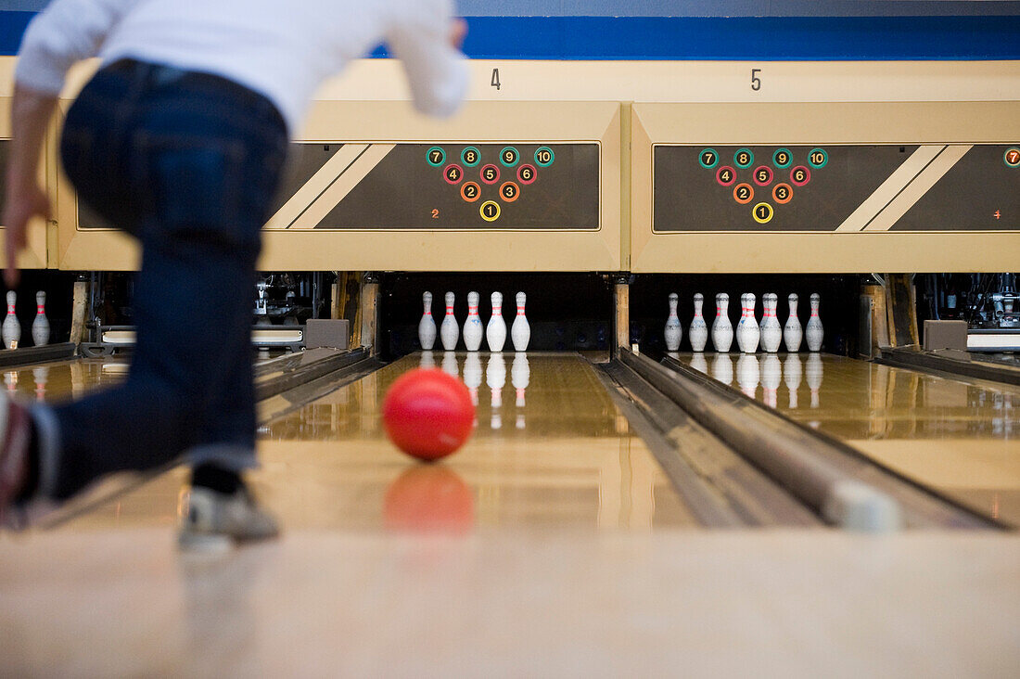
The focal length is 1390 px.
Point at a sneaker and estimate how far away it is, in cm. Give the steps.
Pixel: (223, 519)
Opposite edges: (183, 520), (274, 518)
Span in the image = √((274 − 183)² + (520 − 518)²) = 91 px
True span ≈ 19.9 cm
Depth = focal length × true span ÷ span in the image = 1390 × 19.9 ÷ 91 = 304.0 cm
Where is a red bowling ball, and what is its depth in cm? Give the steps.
Pixel: (427, 414)
Opposite edges: (394, 382), (461, 445)
Span in the image = √((461 − 394)² + (445 − 382)²) = 92 px
True span ≈ 25.9 cm
Depth = focal length × true span ÷ span in the image = 1390 × 25.9 ÷ 92 = 391.3 cm
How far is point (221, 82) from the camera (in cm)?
297.7
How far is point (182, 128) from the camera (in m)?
2.93
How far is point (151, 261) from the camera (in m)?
2.93
